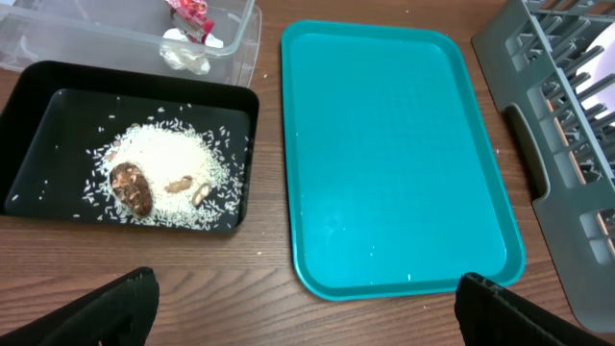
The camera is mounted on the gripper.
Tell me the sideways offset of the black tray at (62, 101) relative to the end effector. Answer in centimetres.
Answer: left: 30.6 cm
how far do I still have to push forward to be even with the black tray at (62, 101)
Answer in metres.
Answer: 0.314 m
